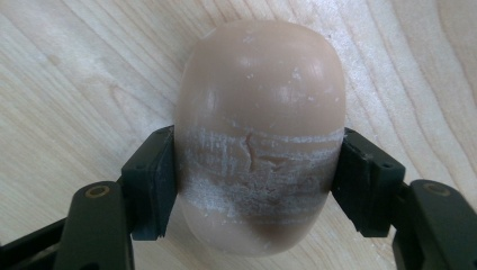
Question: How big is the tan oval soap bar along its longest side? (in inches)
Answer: 2.9

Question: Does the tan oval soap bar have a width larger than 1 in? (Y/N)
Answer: Y

